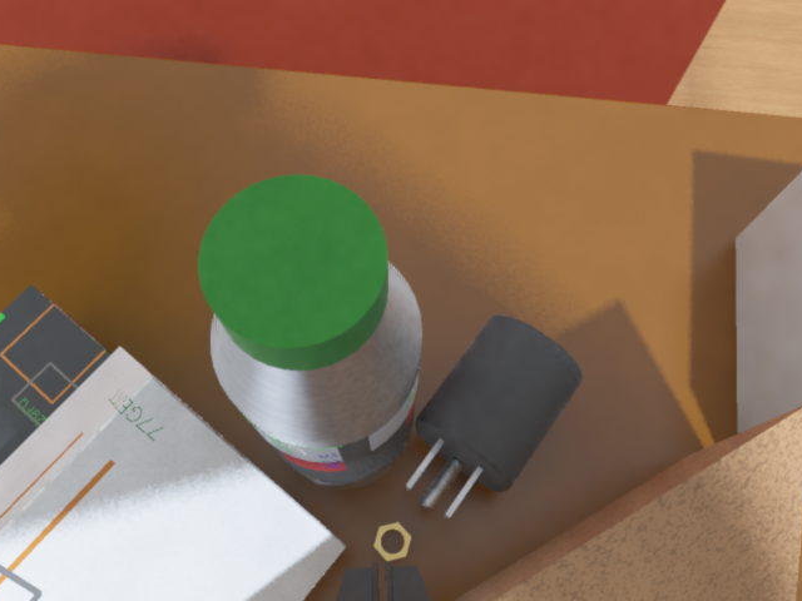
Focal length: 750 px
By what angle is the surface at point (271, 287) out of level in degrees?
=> about 0°
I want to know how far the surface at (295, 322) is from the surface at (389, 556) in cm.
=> about 12 cm
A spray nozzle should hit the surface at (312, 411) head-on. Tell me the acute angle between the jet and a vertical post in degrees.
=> about 70°
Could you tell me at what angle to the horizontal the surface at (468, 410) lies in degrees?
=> about 10°
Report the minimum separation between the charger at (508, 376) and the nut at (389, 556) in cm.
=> about 1 cm
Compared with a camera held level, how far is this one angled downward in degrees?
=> about 69°
